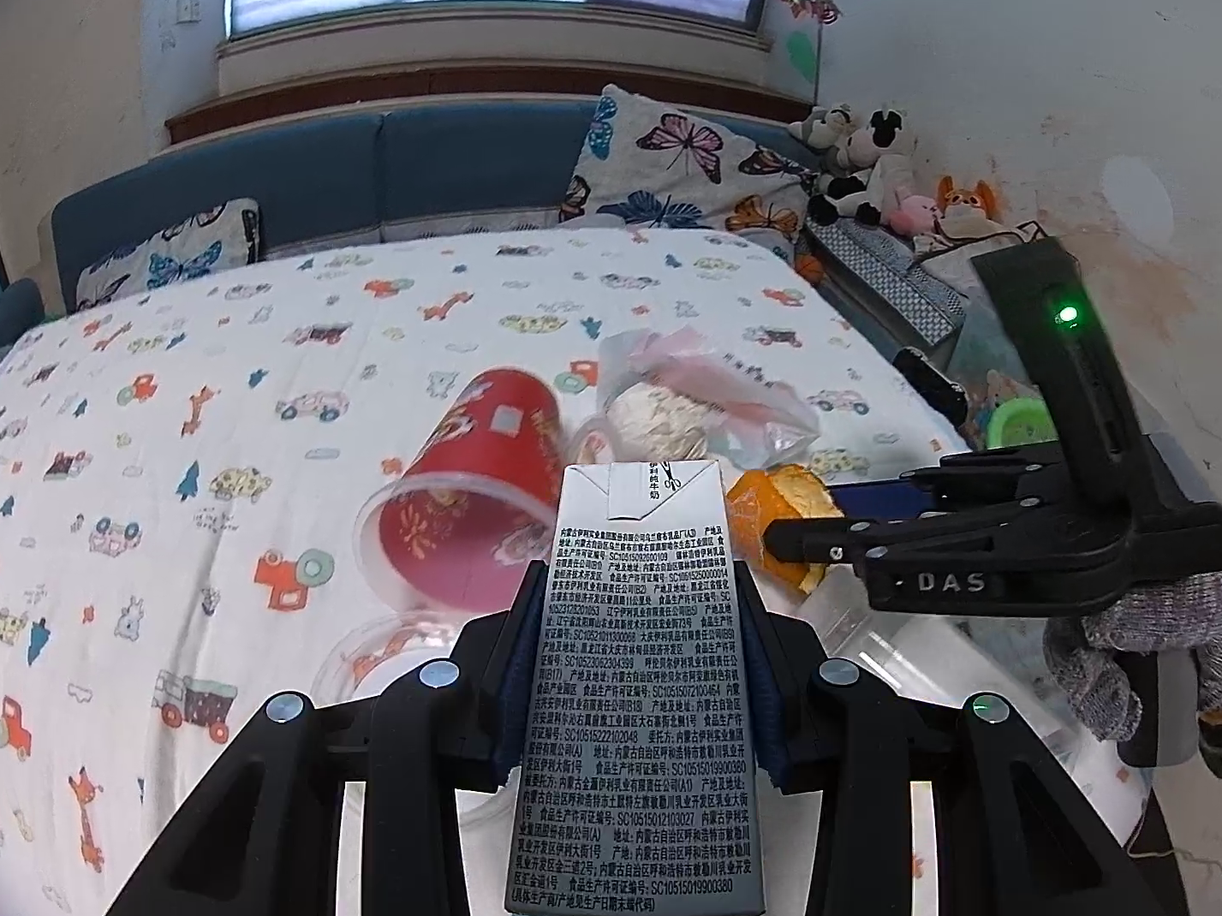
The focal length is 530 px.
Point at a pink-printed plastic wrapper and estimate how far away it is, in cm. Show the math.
Position in the image: (760, 426)
Endpoints: (598, 350), (816, 439)
Size in pixels = √((816 - 598)² + (439 - 350)²) = 235 px
Actual size ≈ 13.4 cm
Distance = focal length · actual size / size in pixels = 530 · 13.4 / 235 = 30.2 cm
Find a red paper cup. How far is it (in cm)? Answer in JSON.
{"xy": [456, 531], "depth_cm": 24.0}
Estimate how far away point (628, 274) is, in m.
0.476
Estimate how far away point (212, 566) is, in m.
0.204
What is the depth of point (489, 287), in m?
0.426
